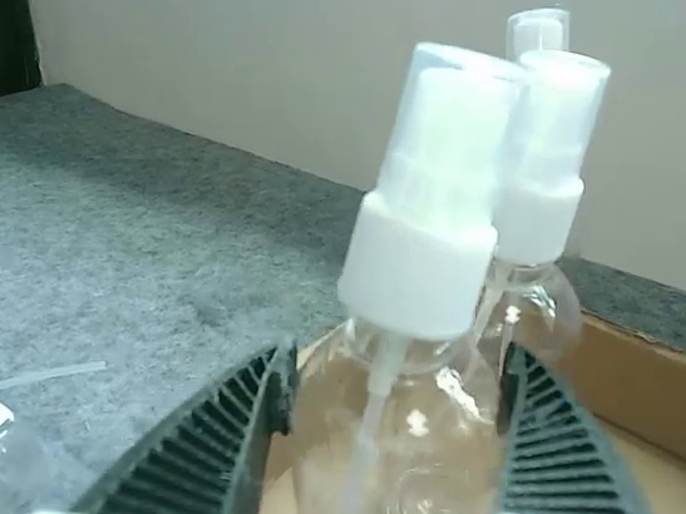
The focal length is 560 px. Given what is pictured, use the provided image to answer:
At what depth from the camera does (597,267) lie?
0.330m

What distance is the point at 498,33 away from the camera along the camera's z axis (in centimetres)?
31.9

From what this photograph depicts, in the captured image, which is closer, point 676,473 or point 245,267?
point 676,473

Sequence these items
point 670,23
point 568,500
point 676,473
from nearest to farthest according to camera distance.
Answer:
1. point 568,500
2. point 676,473
3. point 670,23

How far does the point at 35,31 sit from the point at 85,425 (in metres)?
0.519

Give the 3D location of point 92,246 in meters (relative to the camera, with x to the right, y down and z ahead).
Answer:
(-0.141, -0.006, 0.320)

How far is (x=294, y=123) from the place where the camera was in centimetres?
42.9

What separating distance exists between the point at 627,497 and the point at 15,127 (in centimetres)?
52.9

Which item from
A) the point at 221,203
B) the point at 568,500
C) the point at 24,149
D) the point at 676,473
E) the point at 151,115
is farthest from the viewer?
the point at 151,115

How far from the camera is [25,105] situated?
1.732 ft

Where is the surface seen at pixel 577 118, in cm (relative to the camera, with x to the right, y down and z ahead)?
(4.5, -2.7, 10.8)

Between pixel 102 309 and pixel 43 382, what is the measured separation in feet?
0.165

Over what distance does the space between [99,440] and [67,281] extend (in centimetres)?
11.3

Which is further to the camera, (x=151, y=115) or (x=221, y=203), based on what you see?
(x=151, y=115)

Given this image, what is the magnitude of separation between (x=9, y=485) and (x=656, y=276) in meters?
0.321

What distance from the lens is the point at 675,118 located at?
0.286 meters

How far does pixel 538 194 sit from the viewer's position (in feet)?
0.379

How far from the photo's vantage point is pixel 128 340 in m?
0.251

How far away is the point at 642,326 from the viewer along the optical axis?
281 millimetres

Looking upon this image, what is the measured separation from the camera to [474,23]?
324 mm

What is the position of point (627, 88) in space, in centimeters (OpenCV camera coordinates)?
(14.8, -8.8, 29.3)

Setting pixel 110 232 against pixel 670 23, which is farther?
pixel 110 232

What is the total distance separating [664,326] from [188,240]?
259 millimetres
